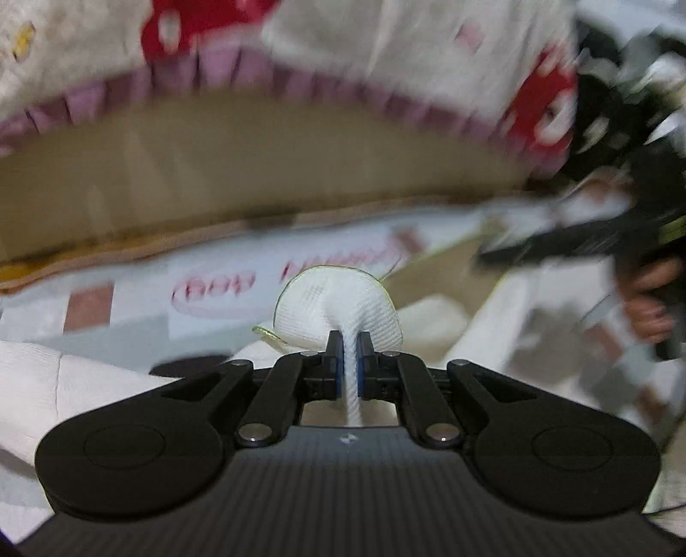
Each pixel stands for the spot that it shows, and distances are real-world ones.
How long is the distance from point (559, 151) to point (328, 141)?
0.527 meters

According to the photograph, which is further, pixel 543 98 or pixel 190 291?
pixel 543 98

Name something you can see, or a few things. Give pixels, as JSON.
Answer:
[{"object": "white garment", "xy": [339, 309]}]

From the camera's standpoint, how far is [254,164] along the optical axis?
412 mm

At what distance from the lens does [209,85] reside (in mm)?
297

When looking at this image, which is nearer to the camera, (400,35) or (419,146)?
(400,35)

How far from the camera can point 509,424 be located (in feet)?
0.199

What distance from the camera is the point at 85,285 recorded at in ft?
0.997

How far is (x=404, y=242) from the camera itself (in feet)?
1.448

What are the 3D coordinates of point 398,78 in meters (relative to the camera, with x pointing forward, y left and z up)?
(0.385, -0.074, 0.297)

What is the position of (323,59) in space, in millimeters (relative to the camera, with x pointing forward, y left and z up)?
(335, 29, 290)

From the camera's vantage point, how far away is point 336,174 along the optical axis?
0.470m

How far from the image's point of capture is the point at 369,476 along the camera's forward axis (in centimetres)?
5.1

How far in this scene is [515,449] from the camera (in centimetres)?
5.3

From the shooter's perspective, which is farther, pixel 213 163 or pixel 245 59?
pixel 213 163

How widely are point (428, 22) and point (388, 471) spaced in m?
0.513

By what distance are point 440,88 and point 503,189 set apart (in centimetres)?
30.5

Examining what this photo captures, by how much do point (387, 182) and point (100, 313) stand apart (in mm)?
462
